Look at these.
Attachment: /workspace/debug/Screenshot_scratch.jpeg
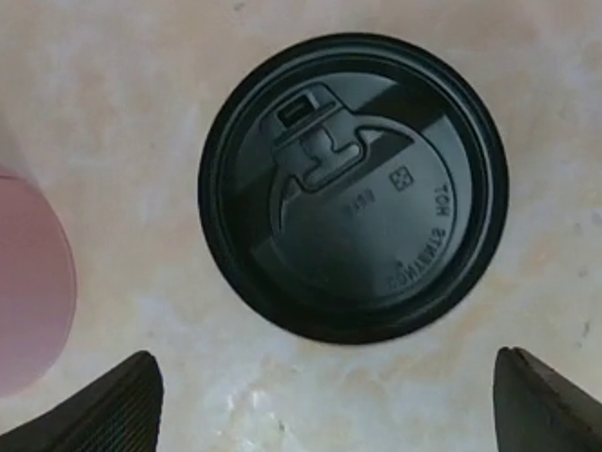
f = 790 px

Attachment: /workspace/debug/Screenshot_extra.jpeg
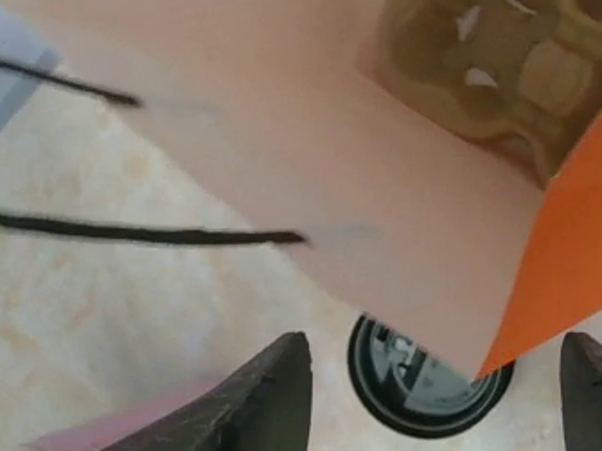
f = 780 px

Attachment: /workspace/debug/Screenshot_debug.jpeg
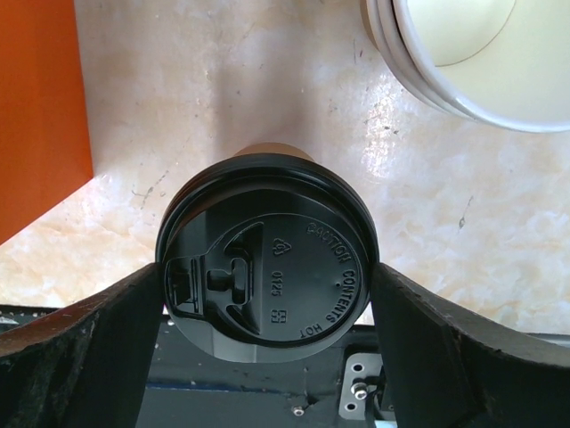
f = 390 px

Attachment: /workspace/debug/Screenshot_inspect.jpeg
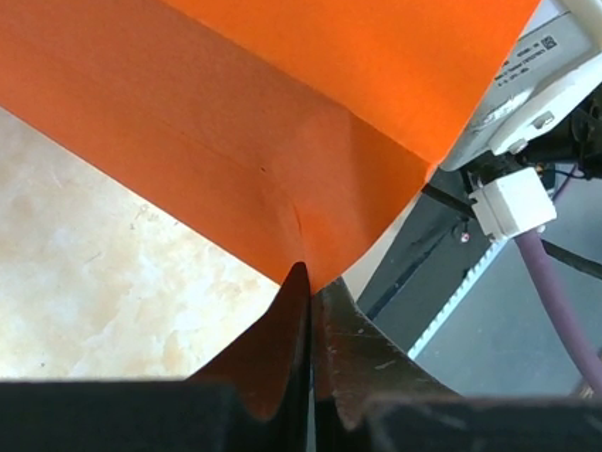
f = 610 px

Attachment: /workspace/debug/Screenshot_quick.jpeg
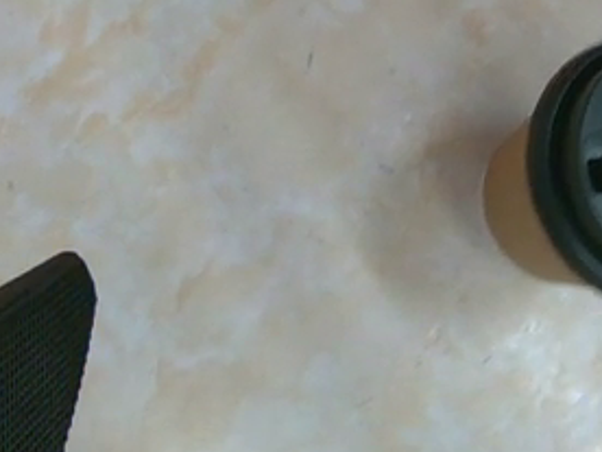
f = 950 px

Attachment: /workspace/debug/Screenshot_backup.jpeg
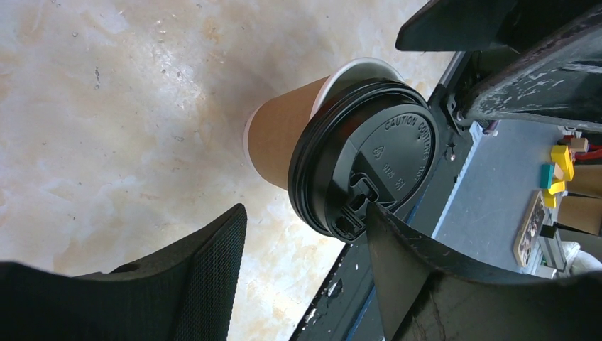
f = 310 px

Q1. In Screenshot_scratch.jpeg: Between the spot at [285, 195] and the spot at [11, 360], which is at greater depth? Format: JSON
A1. {"estimate": "spot at [11, 360]"}

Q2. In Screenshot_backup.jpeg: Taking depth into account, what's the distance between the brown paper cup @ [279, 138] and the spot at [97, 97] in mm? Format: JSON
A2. {"estimate_mm": 99}

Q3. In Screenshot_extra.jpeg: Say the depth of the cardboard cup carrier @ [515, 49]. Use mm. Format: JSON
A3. {"estimate_mm": 439}

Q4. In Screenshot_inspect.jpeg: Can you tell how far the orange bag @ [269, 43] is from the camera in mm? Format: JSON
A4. {"estimate_mm": 87}

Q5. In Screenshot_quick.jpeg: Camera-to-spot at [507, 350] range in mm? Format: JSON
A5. {"estimate_mm": 373}

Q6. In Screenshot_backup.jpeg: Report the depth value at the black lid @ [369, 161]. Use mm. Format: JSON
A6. {"estimate_mm": 143}

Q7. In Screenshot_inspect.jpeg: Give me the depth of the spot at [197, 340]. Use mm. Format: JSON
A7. {"estimate_mm": 378}

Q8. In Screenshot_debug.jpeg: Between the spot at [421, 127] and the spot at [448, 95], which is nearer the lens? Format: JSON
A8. {"estimate": "spot at [448, 95]"}

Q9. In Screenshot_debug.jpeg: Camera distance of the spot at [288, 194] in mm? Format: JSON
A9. {"estimate_mm": 127}

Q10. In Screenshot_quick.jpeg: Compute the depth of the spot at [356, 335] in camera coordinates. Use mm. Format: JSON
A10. {"estimate_mm": 363}

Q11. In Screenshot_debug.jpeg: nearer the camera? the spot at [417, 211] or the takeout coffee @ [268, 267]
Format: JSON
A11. {"estimate": "takeout coffee @ [268, 267]"}

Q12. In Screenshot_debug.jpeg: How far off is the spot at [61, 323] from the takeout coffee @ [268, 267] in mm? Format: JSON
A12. {"estimate_mm": 67}

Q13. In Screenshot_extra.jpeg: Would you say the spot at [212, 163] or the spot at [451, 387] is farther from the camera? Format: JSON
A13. {"estimate": "spot at [451, 387]"}

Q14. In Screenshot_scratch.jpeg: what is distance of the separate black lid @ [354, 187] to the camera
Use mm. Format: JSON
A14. {"estimate_mm": 246}

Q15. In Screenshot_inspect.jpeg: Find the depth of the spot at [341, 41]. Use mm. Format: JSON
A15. {"estimate_mm": 87}

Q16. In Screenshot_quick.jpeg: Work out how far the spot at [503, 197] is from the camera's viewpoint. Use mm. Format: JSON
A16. {"estimate_mm": 343}

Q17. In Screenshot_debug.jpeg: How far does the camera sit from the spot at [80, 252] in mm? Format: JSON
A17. {"estimate_mm": 255}

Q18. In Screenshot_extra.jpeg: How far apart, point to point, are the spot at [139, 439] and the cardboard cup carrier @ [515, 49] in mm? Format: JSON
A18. {"estimate_mm": 391}

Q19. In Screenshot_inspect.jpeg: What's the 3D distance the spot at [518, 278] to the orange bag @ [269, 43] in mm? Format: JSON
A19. {"estimate_mm": 573}

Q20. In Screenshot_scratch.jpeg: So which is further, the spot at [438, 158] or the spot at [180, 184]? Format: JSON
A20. {"estimate": "spot at [180, 184]"}

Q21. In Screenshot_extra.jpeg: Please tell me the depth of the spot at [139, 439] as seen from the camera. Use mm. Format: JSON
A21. {"estimate_mm": 99}

